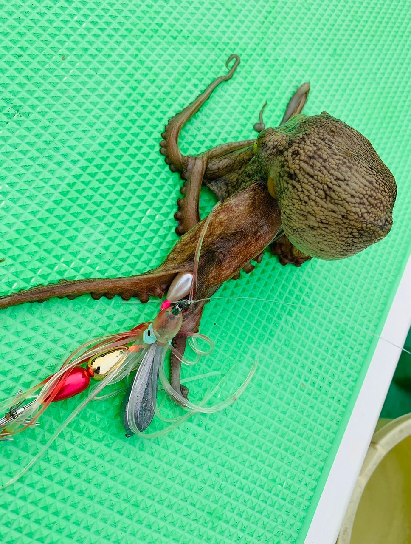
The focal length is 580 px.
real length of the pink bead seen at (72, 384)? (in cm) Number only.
2.7
